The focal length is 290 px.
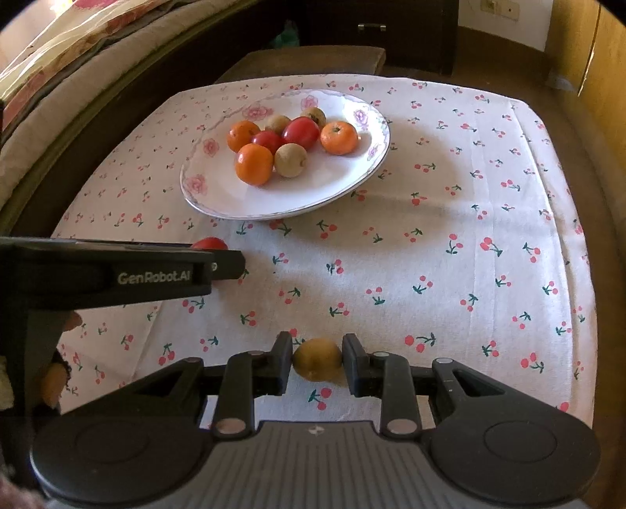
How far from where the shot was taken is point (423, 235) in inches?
7.90

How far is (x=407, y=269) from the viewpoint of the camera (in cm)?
19.1

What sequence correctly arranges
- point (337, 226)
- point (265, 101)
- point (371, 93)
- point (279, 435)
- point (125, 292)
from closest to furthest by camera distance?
point (279, 435)
point (125, 292)
point (337, 226)
point (265, 101)
point (371, 93)

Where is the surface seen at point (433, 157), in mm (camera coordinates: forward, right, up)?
(237, 107, 105)

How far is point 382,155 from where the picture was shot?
0.197 metres

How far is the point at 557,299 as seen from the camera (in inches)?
6.08

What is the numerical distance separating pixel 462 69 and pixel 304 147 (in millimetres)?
1003

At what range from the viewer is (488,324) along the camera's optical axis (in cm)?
16.2

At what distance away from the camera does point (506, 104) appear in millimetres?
262

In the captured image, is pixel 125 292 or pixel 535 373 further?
pixel 535 373

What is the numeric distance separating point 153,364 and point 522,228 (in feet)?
0.987

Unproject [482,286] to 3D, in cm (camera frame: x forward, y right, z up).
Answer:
(17.5, 11.3, -0.9)

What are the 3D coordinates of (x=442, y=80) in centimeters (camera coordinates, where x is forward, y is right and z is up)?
(74.1, 41.7, 63.3)

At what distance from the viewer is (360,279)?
0.193 meters

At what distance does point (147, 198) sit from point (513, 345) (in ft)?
1.161

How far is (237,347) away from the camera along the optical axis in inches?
7.23

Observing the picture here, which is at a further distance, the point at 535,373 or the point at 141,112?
the point at 141,112

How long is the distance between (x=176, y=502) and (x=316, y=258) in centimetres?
18.1

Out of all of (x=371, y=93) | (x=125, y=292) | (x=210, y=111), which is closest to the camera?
(x=125, y=292)

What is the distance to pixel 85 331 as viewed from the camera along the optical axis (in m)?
0.204

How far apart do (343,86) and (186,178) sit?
231 mm

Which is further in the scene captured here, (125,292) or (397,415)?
(125,292)

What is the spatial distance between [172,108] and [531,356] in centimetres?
54.8
